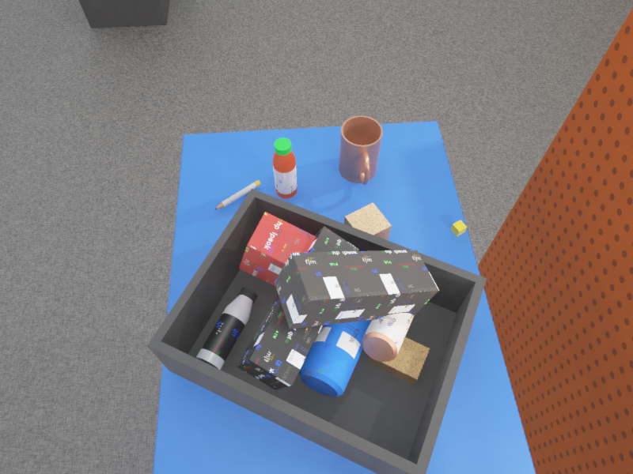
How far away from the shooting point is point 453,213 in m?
0.938

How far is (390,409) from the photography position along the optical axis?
745 mm

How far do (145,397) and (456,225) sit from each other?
1.232m

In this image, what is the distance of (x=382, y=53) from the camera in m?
2.546

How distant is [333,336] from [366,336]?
1.88 inches

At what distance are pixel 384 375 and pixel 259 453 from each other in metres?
0.221

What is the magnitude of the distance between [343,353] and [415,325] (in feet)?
0.609

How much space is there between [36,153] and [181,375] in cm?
185.7

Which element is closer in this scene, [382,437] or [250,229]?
[382,437]

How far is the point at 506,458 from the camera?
71.3 centimetres

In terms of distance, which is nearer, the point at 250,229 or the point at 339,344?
the point at 339,344

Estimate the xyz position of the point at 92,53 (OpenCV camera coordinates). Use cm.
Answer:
(-116.0, -95.5, 253.9)

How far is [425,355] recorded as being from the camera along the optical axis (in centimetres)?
75.6

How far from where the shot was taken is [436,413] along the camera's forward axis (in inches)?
24.80

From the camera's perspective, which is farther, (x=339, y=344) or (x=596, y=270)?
(x=596, y=270)

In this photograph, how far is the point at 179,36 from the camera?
261.2cm

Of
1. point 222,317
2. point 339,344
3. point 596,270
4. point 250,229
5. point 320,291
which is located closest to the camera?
point 320,291

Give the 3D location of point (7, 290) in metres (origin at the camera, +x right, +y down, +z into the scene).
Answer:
(-1.156, 0.200, 1.831)

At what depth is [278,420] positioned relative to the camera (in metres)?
0.704

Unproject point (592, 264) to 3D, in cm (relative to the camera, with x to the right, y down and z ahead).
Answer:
(58.8, 5.8, 104.3)

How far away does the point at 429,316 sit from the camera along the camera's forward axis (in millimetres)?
825

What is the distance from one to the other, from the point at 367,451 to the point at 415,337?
0.244 metres

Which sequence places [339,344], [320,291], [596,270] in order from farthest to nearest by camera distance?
[596,270] → [339,344] → [320,291]
